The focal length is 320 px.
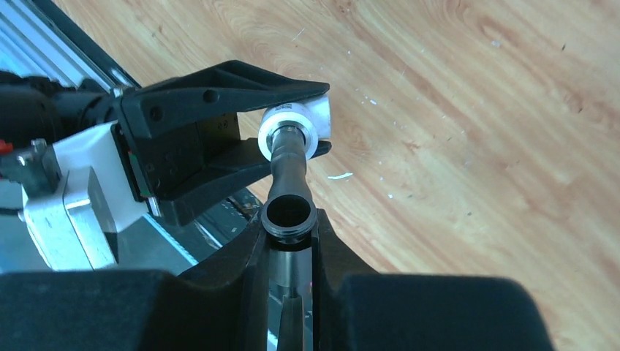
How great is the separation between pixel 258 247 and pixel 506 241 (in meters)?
0.410

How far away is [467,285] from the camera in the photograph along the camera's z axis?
3.3 centimetres

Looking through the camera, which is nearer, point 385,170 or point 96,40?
point 385,170

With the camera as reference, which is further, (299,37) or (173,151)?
(299,37)

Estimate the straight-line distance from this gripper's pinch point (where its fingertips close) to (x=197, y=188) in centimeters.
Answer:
7.9

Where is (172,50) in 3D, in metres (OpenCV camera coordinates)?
(-0.198, -0.180, 0.458)

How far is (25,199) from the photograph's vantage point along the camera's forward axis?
124 mm

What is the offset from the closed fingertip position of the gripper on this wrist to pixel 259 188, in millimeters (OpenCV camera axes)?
(-65, 2, 316)

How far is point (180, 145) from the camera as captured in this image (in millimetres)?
198

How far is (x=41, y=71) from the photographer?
51.8 cm

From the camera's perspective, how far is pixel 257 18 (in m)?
0.421

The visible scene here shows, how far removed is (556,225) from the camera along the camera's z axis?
0.381 meters

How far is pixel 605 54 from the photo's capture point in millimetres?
340

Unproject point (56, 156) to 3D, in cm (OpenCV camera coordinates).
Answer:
(-11.8, -0.8, 14.7)

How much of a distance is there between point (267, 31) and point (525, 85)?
32.5cm

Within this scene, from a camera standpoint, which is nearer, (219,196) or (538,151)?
(219,196)

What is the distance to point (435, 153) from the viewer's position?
15.70 inches

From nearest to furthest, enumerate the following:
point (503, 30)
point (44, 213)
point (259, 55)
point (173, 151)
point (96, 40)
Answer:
point (44, 213) → point (173, 151) → point (503, 30) → point (259, 55) → point (96, 40)

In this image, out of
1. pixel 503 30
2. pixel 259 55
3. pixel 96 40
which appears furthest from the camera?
pixel 96 40

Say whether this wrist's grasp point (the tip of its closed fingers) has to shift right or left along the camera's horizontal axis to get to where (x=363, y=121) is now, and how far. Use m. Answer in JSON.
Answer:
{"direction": "right", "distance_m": 0.079}

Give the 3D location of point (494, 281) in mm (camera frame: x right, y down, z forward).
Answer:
(20, 12, 34)

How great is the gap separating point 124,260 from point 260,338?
565 millimetres

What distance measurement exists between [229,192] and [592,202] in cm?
42.0

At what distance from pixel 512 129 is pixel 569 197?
4.15 inches

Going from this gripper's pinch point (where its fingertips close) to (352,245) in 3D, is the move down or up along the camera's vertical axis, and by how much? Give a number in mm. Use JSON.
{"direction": "down", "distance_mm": 82}

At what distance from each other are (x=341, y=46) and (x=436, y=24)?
0.115 meters

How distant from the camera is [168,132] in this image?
18.8cm
